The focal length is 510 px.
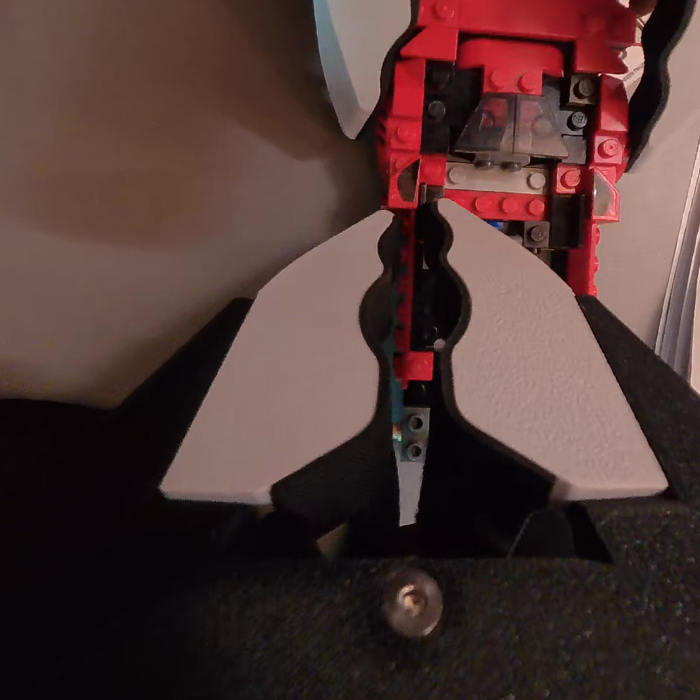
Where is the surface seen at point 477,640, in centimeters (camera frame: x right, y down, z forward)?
(1.3, 2.6, 5.2)

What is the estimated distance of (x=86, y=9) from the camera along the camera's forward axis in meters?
0.152

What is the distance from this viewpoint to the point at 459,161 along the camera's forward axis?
0.445 feet

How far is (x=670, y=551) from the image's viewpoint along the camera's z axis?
0.058 meters

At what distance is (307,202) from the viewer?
0.158 metres

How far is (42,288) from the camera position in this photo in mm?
168

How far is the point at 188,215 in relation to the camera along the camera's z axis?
0.530 ft

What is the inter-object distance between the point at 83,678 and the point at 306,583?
2.0cm

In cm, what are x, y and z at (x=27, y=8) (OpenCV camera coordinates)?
(-9.8, -10.6, 15.3)

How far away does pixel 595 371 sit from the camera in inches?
3.04

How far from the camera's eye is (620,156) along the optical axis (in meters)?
0.122

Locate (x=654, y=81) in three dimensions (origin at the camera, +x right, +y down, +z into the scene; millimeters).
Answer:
(77, -68, 109)

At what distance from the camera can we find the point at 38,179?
163 mm
